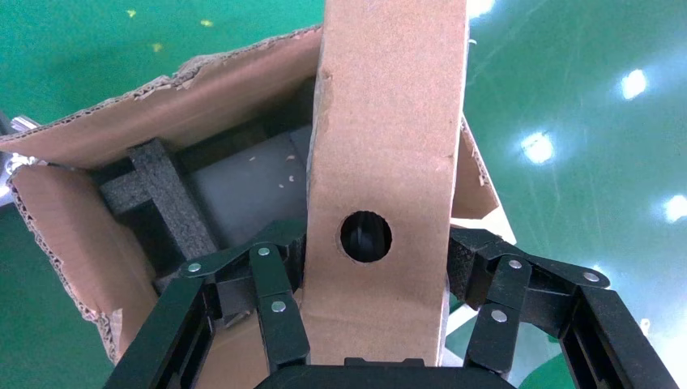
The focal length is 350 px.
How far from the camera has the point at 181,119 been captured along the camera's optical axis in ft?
1.361

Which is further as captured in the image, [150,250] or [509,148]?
[509,148]

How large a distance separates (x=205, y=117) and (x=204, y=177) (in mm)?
138

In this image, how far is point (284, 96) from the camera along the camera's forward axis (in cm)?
52.8

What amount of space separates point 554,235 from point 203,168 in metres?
0.696

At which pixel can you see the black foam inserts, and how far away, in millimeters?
[161, 194], 440 millimeters

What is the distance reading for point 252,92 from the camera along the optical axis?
0.437 metres

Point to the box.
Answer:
(388, 162)

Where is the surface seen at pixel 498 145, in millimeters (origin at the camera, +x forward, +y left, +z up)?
(686, -298, 103)

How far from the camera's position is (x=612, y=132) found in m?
0.757

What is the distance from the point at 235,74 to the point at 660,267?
3.301 ft

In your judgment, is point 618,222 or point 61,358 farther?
point 618,222

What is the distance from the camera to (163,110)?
359 millimetres

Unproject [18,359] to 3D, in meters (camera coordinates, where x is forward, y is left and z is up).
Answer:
(0.499, 0.466, -0.229)

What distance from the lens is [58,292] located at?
50.7cm

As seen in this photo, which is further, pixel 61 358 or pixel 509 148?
pixel 509 148

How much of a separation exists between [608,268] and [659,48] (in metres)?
0.502

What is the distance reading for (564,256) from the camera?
2.453 feet

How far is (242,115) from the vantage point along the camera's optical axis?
0.524 m
